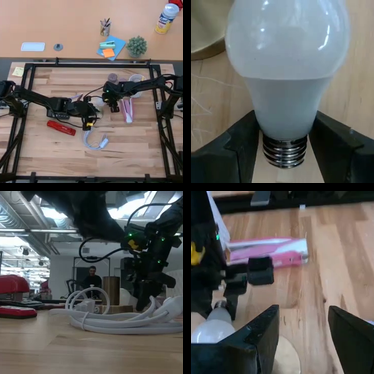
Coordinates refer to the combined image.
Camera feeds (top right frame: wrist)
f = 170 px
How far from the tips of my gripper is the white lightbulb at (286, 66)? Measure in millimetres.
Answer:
54
